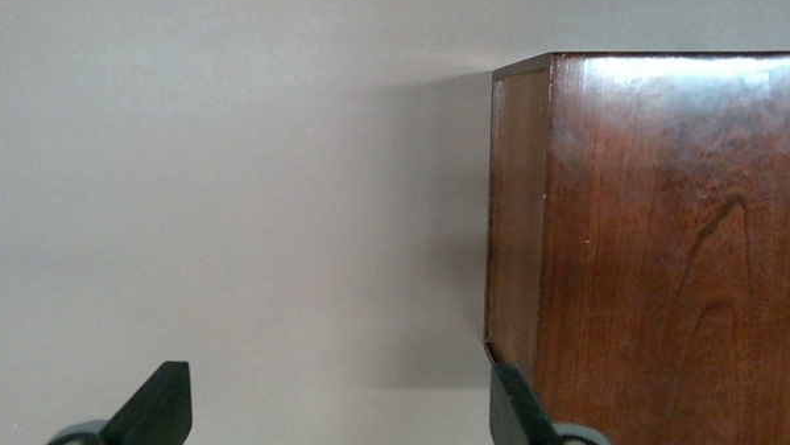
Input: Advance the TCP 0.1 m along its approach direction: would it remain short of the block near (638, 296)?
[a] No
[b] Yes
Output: b
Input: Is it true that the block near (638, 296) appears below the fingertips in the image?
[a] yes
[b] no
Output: b
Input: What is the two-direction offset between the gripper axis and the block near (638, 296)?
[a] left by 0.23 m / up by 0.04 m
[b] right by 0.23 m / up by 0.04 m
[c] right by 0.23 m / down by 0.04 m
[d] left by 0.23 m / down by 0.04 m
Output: c
